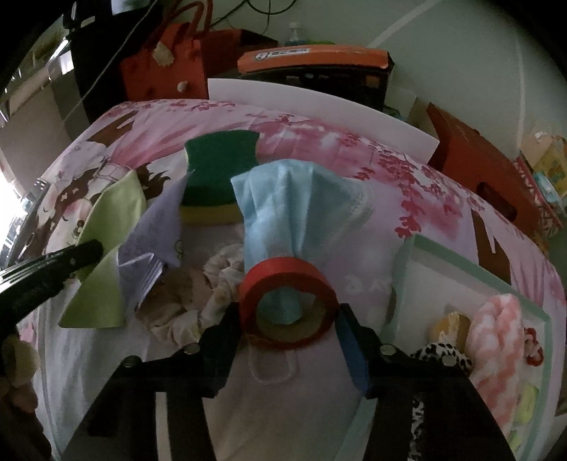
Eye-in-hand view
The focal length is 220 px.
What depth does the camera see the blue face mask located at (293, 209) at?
About 0.099 m
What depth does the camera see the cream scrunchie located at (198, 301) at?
About 0.111 m
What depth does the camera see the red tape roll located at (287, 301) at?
About 0.114 m
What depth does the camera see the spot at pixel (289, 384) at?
About 0.113 m
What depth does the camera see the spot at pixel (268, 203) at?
About 0.101 m
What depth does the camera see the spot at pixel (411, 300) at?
About 0.146 m
